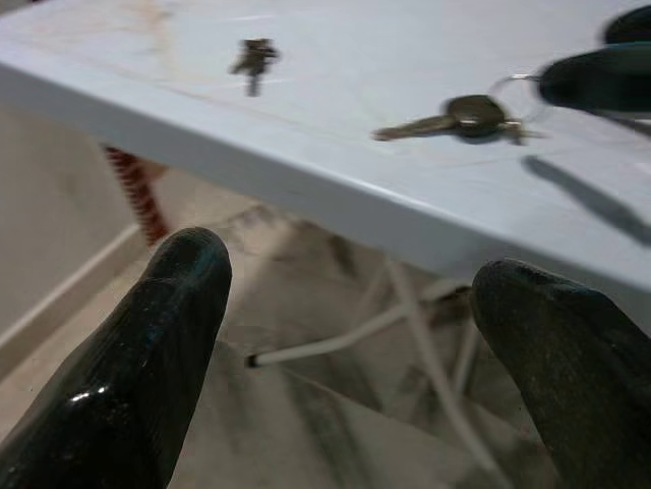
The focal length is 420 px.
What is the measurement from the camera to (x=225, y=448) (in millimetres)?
817

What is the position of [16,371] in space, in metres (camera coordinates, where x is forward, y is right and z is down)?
(0.877, -0.666, 0.276)

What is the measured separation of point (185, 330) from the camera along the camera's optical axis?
72 mm

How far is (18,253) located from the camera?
816 mm

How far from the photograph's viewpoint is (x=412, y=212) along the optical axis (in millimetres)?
201

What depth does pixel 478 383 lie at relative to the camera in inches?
34.67

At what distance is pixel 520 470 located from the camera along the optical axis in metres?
0.800

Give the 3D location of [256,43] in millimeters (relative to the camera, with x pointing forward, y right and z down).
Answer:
(301, -53, -145)

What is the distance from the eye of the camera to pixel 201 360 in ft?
0.270

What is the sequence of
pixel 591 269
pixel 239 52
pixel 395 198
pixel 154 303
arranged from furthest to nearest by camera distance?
pixel 239 52 > pixel 395 198 > pixel 591 269 > pixel 154 303

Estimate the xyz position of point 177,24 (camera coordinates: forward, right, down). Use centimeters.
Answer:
(33.6, -12.4, -17.8)

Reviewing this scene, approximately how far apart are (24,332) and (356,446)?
0.735 m

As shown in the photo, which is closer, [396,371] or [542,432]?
[542,432]

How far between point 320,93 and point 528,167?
13.3 centimetres

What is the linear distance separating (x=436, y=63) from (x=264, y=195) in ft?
0.527

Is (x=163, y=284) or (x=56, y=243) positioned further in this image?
(x=56, y=243)

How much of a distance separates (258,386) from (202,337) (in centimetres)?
85.0

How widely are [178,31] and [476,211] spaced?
0.915ft

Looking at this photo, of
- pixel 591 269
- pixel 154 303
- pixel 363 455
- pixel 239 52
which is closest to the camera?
pixel 154 303

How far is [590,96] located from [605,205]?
0.192ft

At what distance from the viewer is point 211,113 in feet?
0.823

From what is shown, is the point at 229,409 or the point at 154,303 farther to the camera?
the point at 229,409

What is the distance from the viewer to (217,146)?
239 millimetres
